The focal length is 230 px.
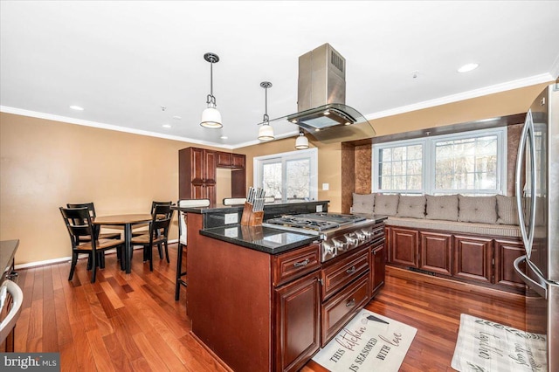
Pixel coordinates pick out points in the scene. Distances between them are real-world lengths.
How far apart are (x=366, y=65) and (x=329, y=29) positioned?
733 millimetres

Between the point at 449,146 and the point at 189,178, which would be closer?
the point at 449,146

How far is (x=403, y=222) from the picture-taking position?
3416 mm

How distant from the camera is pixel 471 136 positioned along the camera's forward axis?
3.44 m

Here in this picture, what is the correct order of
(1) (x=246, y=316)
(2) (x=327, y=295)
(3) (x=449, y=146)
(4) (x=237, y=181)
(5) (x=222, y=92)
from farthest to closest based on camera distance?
(4) (x=237, y=181), (3) (x=449, y=146), (5) (x=222, y=92), (2) (x=327, y=295), (1) (x=246, y=316)

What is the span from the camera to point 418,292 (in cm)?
279

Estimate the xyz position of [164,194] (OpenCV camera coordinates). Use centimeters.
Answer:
(-268, 19, 534)

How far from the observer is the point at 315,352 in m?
1.66

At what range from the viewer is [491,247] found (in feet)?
9.06

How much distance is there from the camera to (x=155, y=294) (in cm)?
273

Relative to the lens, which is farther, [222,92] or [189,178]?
[189,178]

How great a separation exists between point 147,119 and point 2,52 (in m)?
2.06

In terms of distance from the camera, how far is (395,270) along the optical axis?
349cm

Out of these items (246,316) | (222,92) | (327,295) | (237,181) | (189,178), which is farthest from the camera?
(237,181)

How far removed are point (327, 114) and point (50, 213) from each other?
490 centimetres

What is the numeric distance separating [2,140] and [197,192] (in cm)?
309

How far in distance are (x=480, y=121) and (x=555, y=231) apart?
219cm

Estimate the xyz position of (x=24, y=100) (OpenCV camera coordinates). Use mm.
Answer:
(-3637, -1217, 3266)

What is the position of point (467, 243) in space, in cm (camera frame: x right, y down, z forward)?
(240, 73, 291)

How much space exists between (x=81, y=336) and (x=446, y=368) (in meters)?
2.87

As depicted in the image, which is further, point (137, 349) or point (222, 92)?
point (222, 92)

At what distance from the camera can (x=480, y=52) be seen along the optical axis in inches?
83.4

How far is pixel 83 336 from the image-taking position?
1934mm
